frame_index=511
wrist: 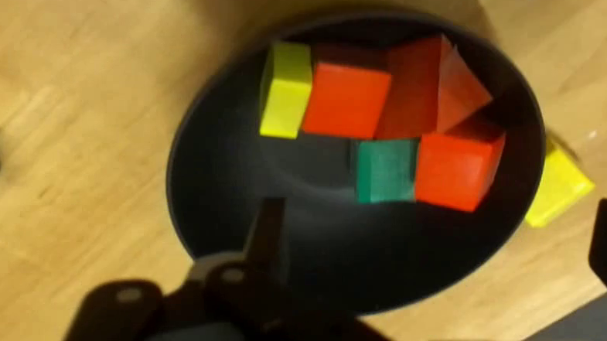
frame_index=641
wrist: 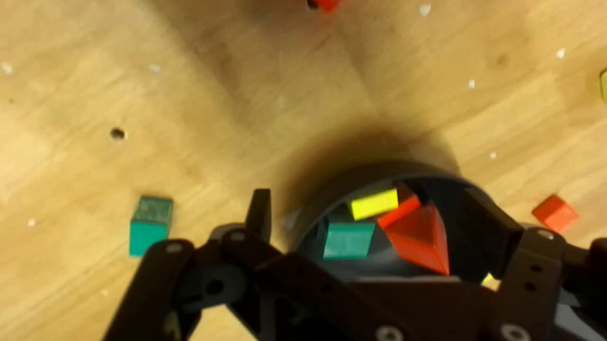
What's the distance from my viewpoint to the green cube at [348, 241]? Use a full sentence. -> In this image, the depth of the green cube at [348, 241] is roughly 287 millimeters.
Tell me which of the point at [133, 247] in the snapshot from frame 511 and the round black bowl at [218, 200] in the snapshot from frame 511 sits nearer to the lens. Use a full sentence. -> Of the point at [133, 247] in the snapshot from frame 511 and the round black bowl at [218, 200] in the snapshot from frame 511, the shallower in depth is the round black bowl at [218, 200] in the snapshot from frame 511.
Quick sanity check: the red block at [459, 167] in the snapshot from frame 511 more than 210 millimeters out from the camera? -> yes
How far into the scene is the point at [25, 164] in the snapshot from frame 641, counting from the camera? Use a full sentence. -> The point at [25, 164] in the snapshot from frame 641 appears at a camera distance of 238 millimeters.
